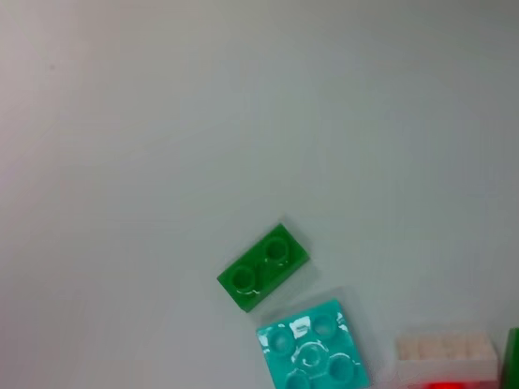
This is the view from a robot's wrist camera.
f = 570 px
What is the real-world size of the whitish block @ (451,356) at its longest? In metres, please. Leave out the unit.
0.032
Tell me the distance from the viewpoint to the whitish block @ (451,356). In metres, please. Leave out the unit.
0.193
